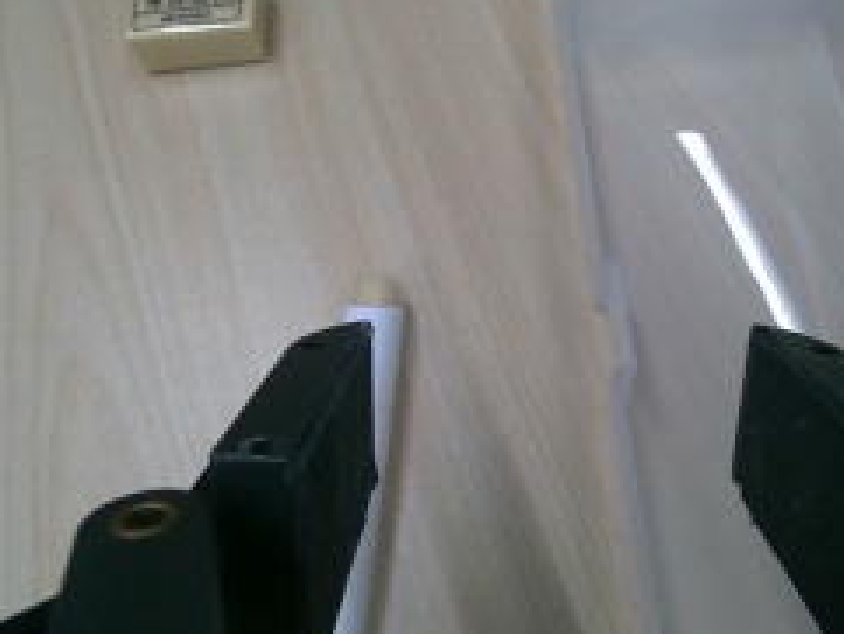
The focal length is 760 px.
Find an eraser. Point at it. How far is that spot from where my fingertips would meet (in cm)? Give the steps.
Where the fingertips would meet: pixel (542, 366), depth ≈ 11.2 cm
Eraser: pixel (197, 29), depth ≈ 18.6 cm
Ahead = object depth − fingertip depth = 18.6 − 11.2 = 7.4 cm
Right of the fingertips ≈ -7.9 cm
Down from the fingertips ≈ -7.8 cm
Straight-line distance = √(ahead² + right² + down²) = √(7.4² + (-7.9)² + (-7.8)²) = 13.3 cm
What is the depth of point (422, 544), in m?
0.146
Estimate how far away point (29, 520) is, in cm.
15.1
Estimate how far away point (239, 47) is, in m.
0.191
